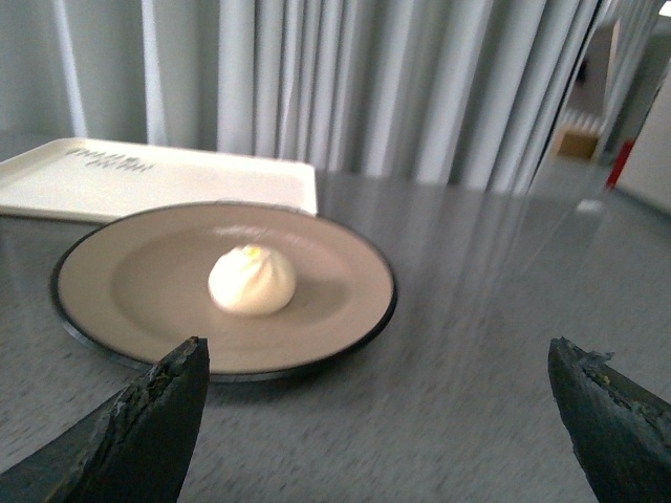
In which lateral direction, left or right, does the plate @ (129, 287) sit relative to the gripper?
left
From this vantage point, how far off is the plate @ (129, 287) in metres? Just the number.
0.280
